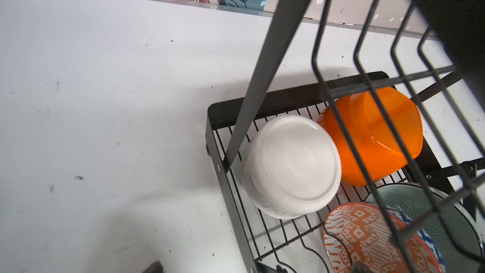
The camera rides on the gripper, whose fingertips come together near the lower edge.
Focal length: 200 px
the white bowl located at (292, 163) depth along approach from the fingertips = 0.112 meters
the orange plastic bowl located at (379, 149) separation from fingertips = 0.187 meters
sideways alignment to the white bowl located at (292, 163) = Right 0.039 meters
